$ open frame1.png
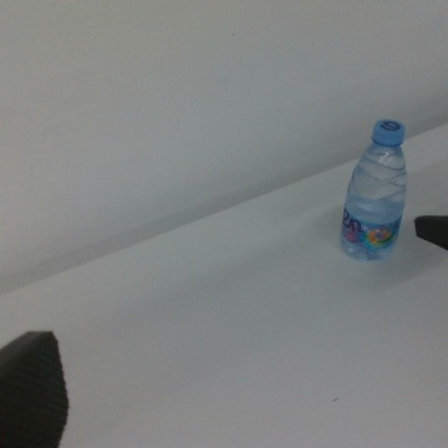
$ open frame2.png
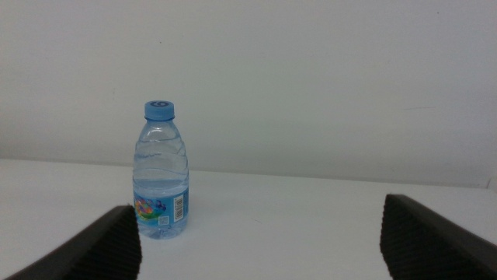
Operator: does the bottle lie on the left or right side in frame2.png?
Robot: left
